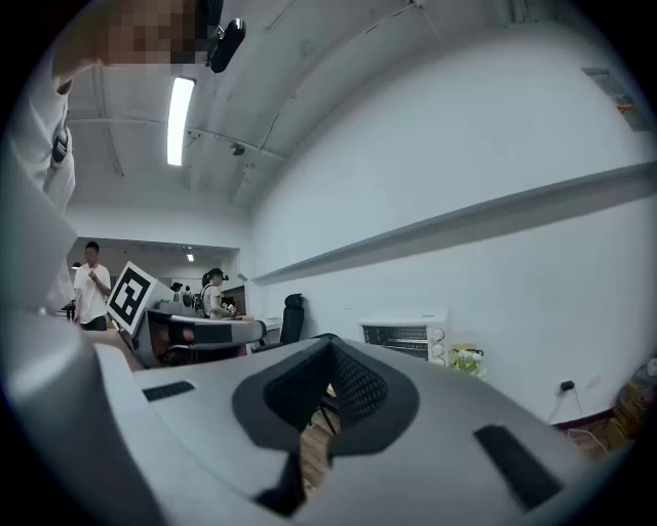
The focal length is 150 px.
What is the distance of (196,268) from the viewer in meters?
4.73

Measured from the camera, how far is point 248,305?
285.6 centimetres

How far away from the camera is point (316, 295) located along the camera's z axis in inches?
64.47

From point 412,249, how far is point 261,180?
280.1 centimetres

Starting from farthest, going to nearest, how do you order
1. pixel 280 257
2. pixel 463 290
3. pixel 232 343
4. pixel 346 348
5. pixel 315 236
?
pixel 280 257, pixel 315 236, pixel 463 290, pixel 232 343, pixel 346 348

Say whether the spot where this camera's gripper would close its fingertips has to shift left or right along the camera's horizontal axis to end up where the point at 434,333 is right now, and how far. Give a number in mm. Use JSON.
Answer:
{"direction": "right", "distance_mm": 409}

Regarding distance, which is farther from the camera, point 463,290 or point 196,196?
point 196,196

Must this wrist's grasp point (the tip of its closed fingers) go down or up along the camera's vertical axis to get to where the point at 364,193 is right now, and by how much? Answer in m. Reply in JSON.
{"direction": "up", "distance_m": 0.550}

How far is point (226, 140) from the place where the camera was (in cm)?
148.6

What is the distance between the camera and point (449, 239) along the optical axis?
80.6 centimetres

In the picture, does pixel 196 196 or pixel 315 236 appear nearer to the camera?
pixel 315 236

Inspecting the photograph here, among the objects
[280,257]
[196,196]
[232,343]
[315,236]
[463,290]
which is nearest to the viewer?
[232,343]

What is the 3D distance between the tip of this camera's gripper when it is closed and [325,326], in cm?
154.3

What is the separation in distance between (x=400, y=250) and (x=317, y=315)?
3.588 feet

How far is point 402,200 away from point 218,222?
11.115ft

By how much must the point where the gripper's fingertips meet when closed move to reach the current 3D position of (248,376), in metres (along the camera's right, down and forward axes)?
(-0.030, -0.001, -0.051)

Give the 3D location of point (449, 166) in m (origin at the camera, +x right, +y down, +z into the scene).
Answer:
(0.666, -0.530, 0.669)

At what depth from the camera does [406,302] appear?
0.98 m

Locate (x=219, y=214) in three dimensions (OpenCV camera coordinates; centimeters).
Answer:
(-235.9, -98.8, 279.4)

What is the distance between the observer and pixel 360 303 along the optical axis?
4.066ft

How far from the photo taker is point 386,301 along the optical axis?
3.548 ft

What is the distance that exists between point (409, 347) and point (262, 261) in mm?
2356

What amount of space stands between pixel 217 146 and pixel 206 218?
4.964ft

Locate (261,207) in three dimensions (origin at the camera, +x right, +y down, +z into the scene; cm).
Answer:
(-130.5, -101.2, 268.1)

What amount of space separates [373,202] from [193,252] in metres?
6.55

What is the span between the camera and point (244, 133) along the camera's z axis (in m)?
1.52

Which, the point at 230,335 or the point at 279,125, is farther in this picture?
the point at 279,125
